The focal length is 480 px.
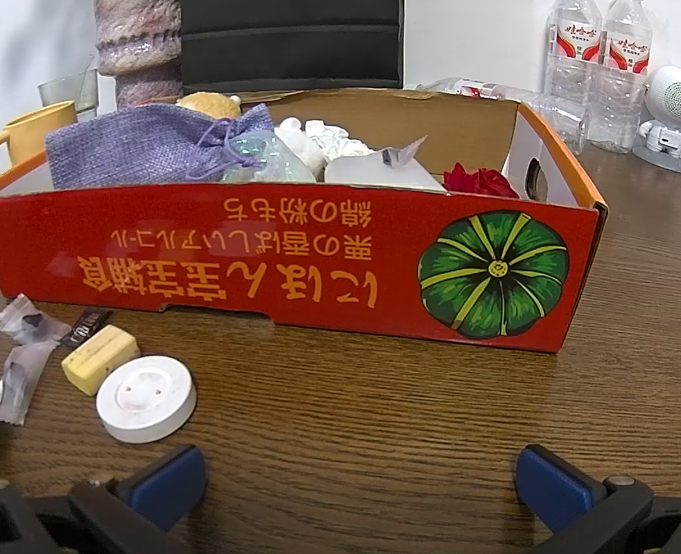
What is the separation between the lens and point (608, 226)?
1.033 ft

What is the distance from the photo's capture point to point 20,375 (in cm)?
17.8

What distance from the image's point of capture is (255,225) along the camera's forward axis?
7.38 inches

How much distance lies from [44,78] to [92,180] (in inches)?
26.74

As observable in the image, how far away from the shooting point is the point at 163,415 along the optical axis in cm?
15.9

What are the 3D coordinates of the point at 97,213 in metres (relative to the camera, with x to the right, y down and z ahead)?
(-0.111, -0.032, 0.198)

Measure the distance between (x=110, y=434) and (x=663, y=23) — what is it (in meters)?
0.71

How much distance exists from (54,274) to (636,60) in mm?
601

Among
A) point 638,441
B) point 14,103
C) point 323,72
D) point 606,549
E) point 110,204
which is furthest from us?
point 14,103

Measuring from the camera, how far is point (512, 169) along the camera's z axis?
0.35 metres

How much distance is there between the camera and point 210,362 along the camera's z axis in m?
0.20

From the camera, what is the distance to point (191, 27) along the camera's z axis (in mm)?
483

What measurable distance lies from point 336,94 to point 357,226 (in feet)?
0.75

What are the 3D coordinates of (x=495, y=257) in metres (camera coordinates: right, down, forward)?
(0.058, -0.008, 0.174)

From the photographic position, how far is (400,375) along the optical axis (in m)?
0.19

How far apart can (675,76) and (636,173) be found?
0.514 feet

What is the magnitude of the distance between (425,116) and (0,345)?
0.34 meters

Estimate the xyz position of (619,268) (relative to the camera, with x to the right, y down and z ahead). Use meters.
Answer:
(0.173, -0.010, 0.262)

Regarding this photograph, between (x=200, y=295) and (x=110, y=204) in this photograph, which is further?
(x=200, y=295)

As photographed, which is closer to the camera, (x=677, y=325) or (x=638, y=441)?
(x=638, y=441)

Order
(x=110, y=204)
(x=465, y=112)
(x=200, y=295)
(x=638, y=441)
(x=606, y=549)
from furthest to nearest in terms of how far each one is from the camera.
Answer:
(x=465, y=112) > (x=200, y=295) > (x=110, y=204) > (x=638, y=441) > (x=606, y=549)

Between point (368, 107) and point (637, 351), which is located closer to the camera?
point (637, 351)

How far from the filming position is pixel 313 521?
13.2cm
